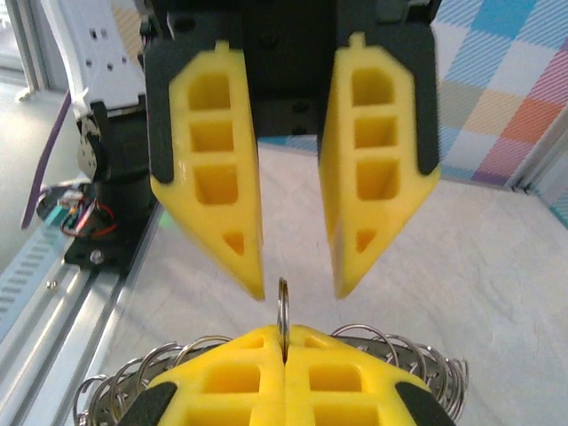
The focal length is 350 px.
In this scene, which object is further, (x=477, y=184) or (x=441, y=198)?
(x=477, y=184)

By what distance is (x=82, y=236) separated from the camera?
0.391 metres

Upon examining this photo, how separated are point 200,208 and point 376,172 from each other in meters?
0.046

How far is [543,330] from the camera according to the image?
0.440 m

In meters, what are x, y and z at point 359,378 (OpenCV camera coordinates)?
(0.016, 0.032, 0.068)

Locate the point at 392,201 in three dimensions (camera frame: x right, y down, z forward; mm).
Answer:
(28, -3, 87)

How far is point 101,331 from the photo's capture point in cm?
32.8

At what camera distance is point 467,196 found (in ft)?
2.168

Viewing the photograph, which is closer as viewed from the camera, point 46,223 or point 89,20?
point 89,20

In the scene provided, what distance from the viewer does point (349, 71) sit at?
0.089 m

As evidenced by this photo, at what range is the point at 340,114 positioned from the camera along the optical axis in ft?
0.291

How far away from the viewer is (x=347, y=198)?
0.287 feet

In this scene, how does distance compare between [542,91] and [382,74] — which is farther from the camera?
[542,91]

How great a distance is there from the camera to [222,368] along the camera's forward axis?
7.1cm

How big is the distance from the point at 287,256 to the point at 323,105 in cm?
33.7

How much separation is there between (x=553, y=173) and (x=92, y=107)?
0.864 m

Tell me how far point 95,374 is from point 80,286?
10.0 centimetres

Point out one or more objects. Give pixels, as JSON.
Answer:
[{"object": "small split ring", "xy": [283, 306]}]
